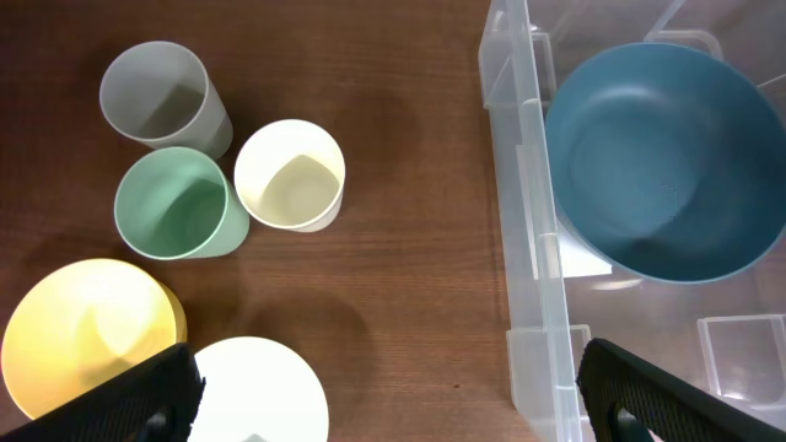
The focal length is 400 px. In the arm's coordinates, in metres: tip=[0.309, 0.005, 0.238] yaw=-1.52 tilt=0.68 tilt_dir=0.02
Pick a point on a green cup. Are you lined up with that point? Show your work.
Green cup: at (181, 215)
Where the gripper would land if it went straight down: (384, 326)
Error right in the image ≈ -0.173 m
Error up in the image ≈ 0.088 m
Image right, in the arm's axes = (cos(yaw), sin(yaw)) = (cos(-1.52), sin(-1.52)) = (0.051, -0.999)
Image up, in the arm's axes = (-sin(yaw), cos(yaw)) = (0.999, 0.051)
Move = error right * image right + error up * image up = -0.173 * (0.051, -0.999) + 0.088 * (0.999, 0.051) = (0.079, 0.177) m
Goal = tip + move = (0.309, 0.005) + (0.079, 0.177) = (0.388, 0.182) m
Length of the move = sqrt(0.079^2 + 0.177^2) = 0.194 m
Lined up (within 0.02 m)? 0.194 >= 0.02, so no
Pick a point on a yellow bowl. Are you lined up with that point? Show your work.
Yellow bowl: at (100, 317)
Where the gripper would land if it went straight down: (384, 326)
Error right in the image ≈ -0.236 m
Error up in the image ≈ 0.003 m
Image right, in the arm's axes = (cos(yaw), sin(yaw)) = (cos(-1.52), sin(-1.52)) = (0.051, -0.999)
Image up, in the arm's axes = (-sin(yaw), cos(yaw)) = (0.999, 0.051)
Move = error right * image right + error up * image up = -0.236 * (0.051, -0.999) + 0.003 * (0.999, 0.051) = (-0.009, 0.236) m
Goal = tip + move = (0.309, 0.005) + (-0.009, 0.236) = (0.300, 0.241) m
Length of the move = sqrt((-0.009)^2 + 0.236^2) = 0.236 m
Lined up (within 0.02 m)? 0.236 >= 0.02, so no
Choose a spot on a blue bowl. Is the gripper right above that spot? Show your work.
Blue bowl: at (667, 135)
Where the gripper would land if it went straight down: (384, 326)
Error right in the image ≈ 0.267 m
Error up in the image ≈ 0.180 m
Image right, in the arm's axes = (cos(yaw), sin(yaw)) = (cos(-1.52), sin(-1.52)) = (0.051, -0.999)
Image up, in the arm's axes = (-sin(yaw), cos(yaw)) = (0.999, 0.051)
Move = error right * image right + error up * image up = 0.267 * (0.051, -0.999) + 0.180 * (0.999, 0.051) = (0.193, -0.258) m
Goal = tip + move = (0.309, 0.005) + (0.193, -0.258) = (0.502, -0.253) m
Length of the move = sqrt(0.193^2 + (-0.258)^2) = 0.322 m
Lined up (within 0.02 m)? 0.322 >= 0.02, so no
